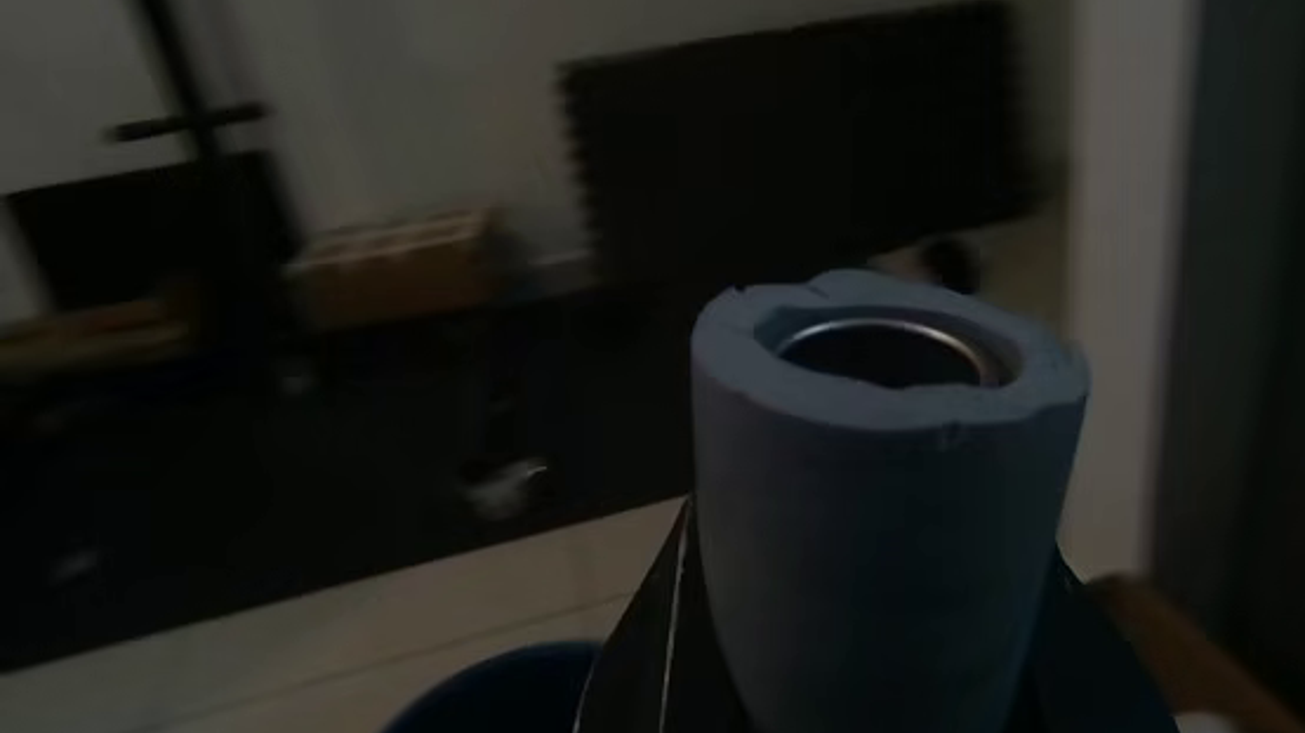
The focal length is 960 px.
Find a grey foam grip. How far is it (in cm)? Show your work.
Position in the image: (877, 524)
Opposite edges: (698, 527), (1037, 599)
Apparent size = √((1037 − 698)² + (599 − 527)²) = 347 px
True size ≈ 2.2 cm
Depth = focal length × true size ÷ apparent size = 960 × 2.2 ÷ 347 = 6.1 cm
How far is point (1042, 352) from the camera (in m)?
0.069
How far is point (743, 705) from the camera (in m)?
0.064
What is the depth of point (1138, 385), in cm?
81.2
